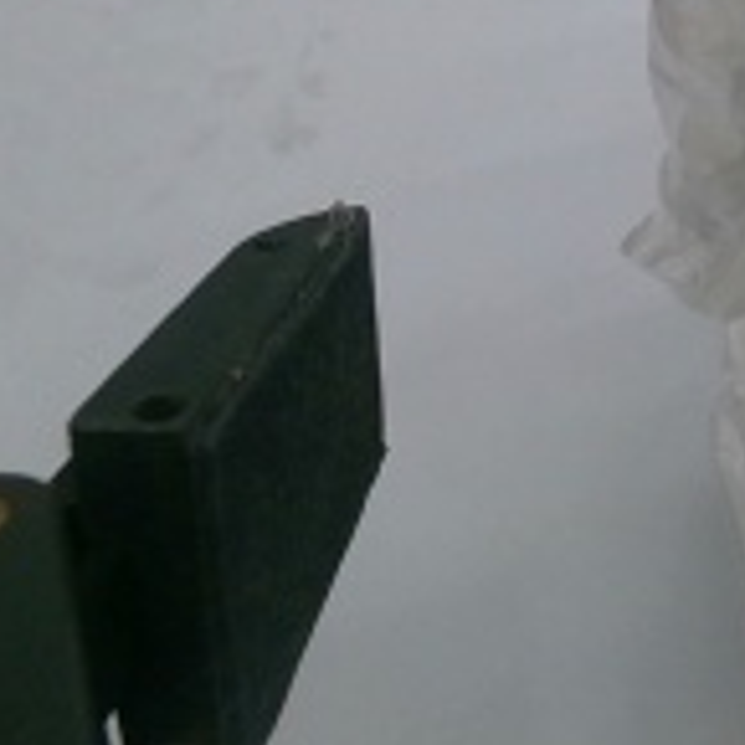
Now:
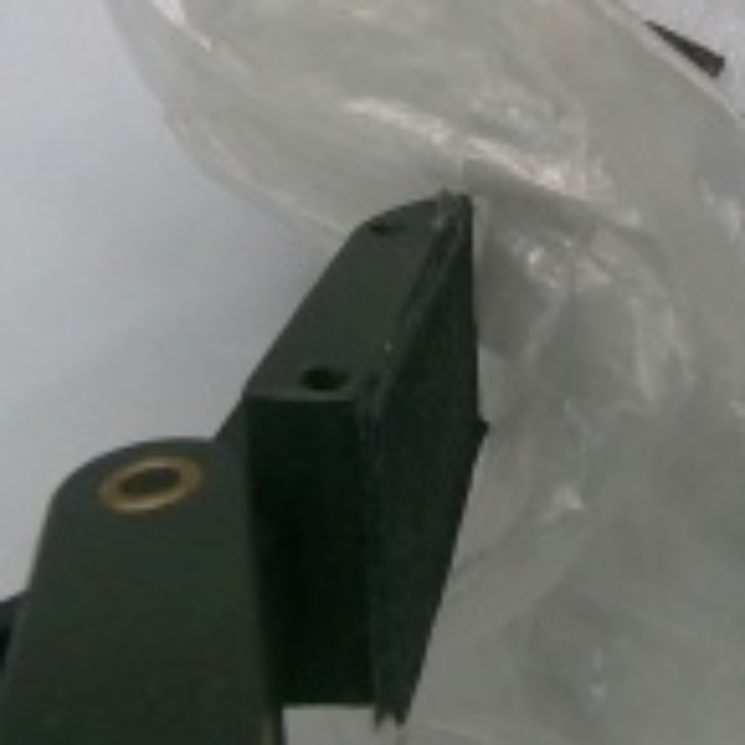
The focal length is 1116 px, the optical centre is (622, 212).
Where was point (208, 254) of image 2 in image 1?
[601, 514]
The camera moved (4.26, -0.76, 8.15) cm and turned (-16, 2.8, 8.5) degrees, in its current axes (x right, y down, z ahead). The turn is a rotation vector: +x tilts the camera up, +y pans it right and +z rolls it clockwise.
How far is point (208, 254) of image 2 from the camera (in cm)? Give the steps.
Same point in image 1: (601, 514)
Lens distortion: small
Corrected for the turn = (601, 514) rotated by (16, -2.8, -8.5) degrees = (569, 200)
Shift in x = 569 - 208 = 361 px
Pixels from centre = 569 - 622 = -53 px
Depth = (focal length × move right - pixels from centre × move ahead) / shift = (1116 × 4.26 - (-53) × 8.15) / 361 = (4754.16 - (-431.95)) / 361 = 5186.11 / 361 = 14.4 cm
